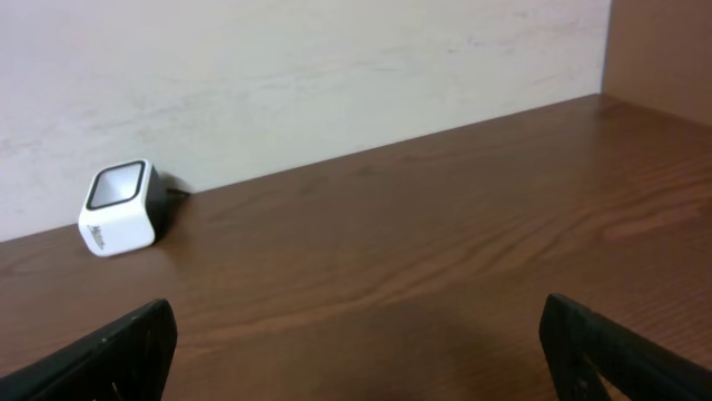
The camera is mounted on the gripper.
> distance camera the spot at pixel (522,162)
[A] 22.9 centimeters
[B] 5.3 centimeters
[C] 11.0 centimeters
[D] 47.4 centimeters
[D]
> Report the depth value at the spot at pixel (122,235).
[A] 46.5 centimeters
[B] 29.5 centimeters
[A]
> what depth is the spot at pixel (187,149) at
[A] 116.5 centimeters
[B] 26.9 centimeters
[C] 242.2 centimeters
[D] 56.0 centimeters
[D]
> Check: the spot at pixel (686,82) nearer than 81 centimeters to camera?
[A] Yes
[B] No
[A]
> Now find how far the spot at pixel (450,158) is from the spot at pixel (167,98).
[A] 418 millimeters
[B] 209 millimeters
[A]
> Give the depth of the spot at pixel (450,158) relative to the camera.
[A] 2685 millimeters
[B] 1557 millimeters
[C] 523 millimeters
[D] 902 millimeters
[C]
